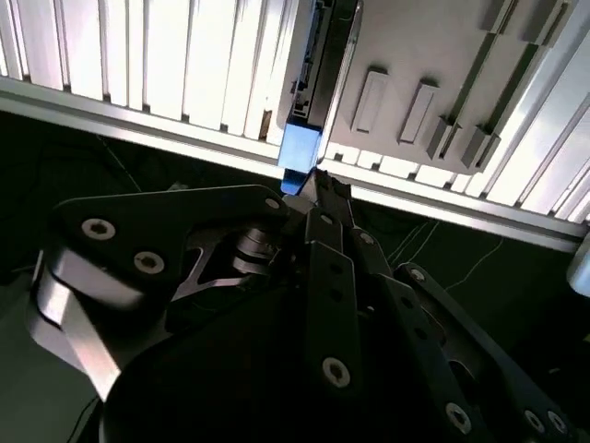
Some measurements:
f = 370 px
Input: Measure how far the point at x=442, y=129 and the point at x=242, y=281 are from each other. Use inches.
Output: About 11.0 in
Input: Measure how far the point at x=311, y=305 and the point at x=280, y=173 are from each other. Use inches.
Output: About 12.5 in
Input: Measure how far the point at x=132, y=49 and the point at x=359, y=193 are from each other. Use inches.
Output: About 10.2 in
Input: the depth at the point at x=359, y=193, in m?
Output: About 0.392 m
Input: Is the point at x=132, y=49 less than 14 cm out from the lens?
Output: No
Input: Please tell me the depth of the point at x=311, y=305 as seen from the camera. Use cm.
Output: About 7.7 cm
